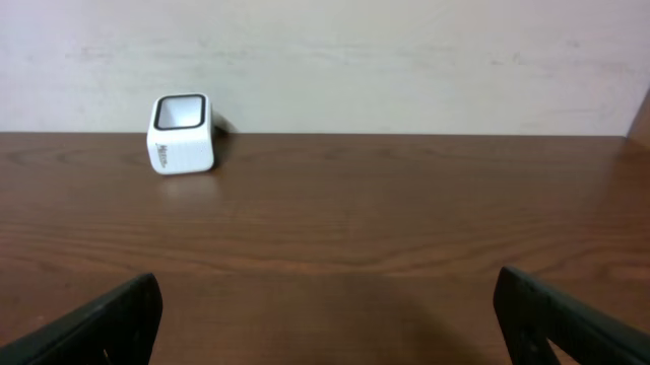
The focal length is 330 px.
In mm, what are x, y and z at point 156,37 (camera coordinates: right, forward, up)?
(-267, 527, 233)

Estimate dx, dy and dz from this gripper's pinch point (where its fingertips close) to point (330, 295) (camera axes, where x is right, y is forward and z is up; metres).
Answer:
(0.008, 0.200, -0.068)

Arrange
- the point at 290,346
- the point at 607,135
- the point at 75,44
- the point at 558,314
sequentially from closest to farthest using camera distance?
the point at 558,314 < the point at 290,346 < the point at 75,44 < the point at 607,135

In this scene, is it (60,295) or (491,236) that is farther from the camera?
(491,236)

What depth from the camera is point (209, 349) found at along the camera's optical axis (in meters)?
0.253

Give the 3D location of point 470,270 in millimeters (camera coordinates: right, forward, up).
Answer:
(144, 318, -87)

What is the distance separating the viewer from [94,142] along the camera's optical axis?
0.580m

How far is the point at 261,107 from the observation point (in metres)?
0.583

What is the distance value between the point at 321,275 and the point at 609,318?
26.3cm

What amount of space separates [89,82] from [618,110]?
935 millimetres

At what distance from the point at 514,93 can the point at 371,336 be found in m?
0.512

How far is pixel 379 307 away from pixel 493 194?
0.249m

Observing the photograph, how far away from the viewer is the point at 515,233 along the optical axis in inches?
14.33

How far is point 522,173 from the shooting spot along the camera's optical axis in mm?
481

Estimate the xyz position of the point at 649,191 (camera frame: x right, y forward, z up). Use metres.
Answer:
(0.441, 0.441, -0.014)

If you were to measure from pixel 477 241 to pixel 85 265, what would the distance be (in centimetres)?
40.8

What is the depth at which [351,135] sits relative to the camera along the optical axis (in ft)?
1.965

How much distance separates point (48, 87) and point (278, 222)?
0.525 metres

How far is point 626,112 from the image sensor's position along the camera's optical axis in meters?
0.582

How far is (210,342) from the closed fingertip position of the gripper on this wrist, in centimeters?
20.7

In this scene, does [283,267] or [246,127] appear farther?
[246,127]

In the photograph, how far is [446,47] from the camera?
0.532m

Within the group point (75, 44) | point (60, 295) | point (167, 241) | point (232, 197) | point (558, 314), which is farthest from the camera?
point (75, 44)

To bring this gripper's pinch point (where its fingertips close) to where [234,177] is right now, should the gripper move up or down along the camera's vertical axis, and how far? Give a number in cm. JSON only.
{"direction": "up", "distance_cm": 3.9}

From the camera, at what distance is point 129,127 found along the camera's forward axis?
61.2cm

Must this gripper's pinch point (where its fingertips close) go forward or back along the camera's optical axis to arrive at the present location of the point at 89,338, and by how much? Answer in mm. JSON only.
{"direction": "back", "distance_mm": 28}

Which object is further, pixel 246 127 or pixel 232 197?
pixel 246 127
